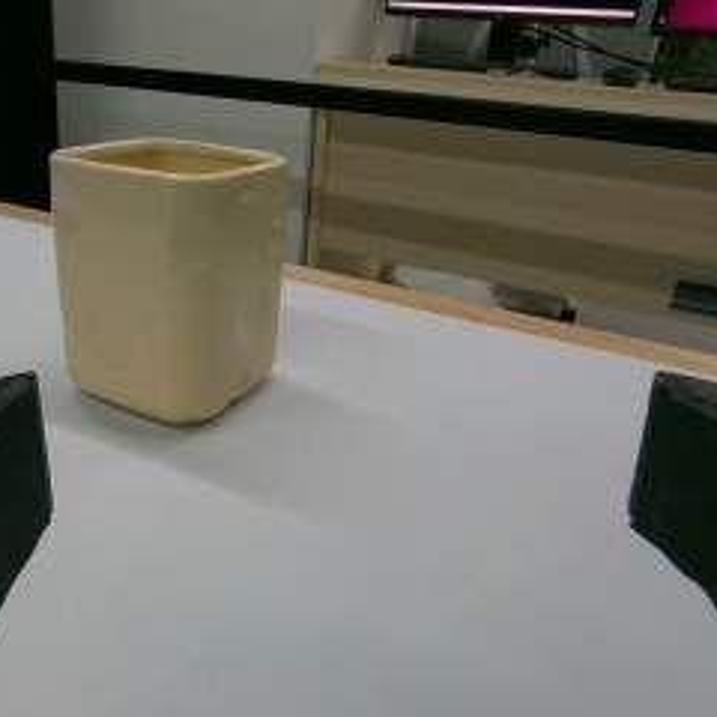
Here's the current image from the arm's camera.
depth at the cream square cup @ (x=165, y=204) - 9 in.
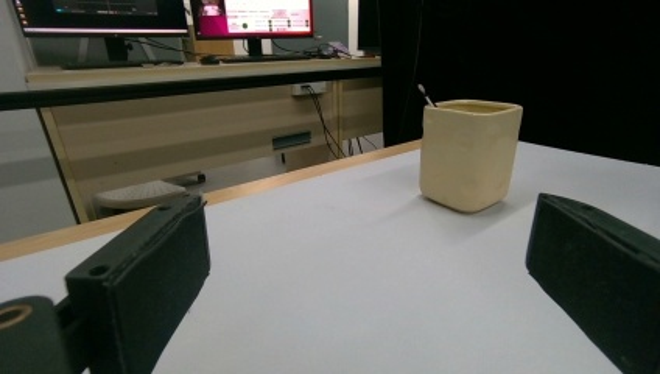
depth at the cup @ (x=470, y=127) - 13 in.
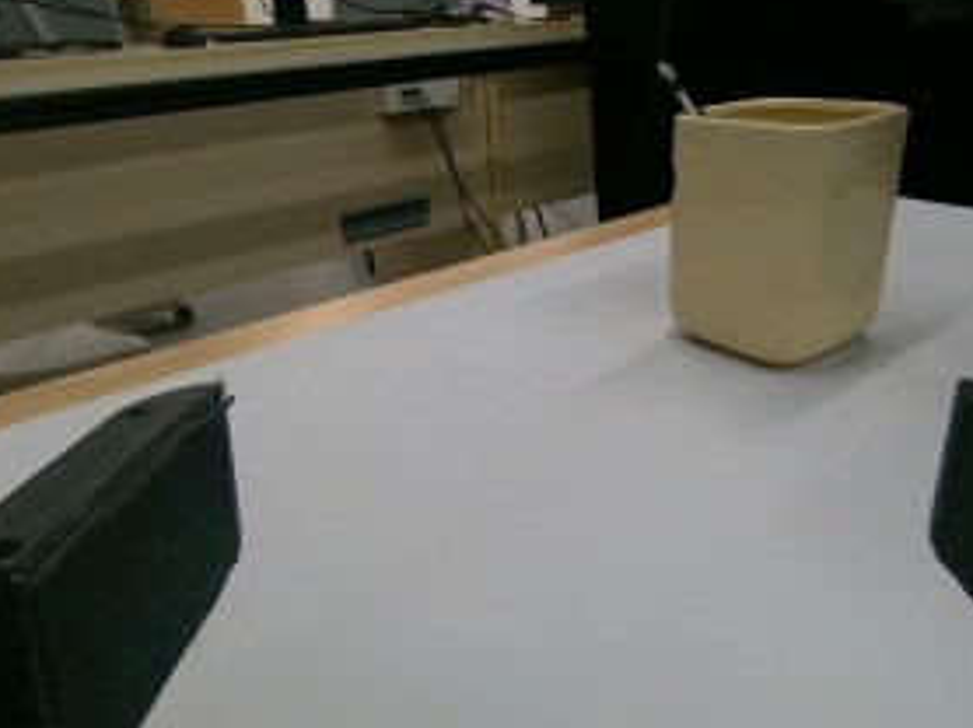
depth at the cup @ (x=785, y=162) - 12 in.
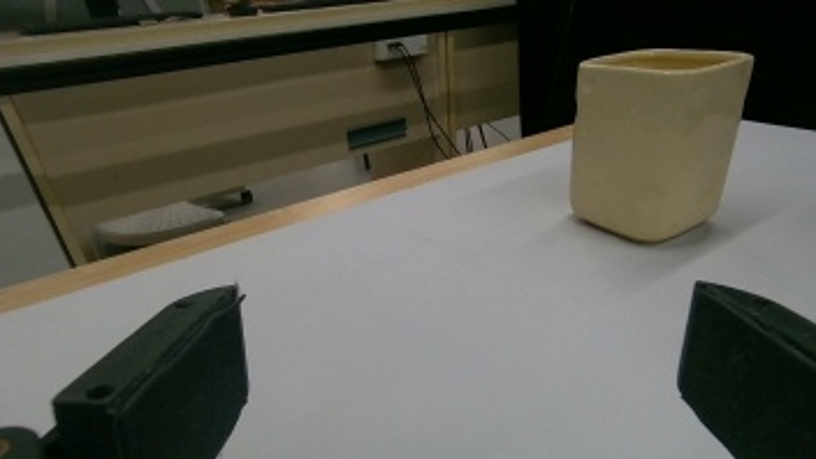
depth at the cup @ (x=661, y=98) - 11 in.
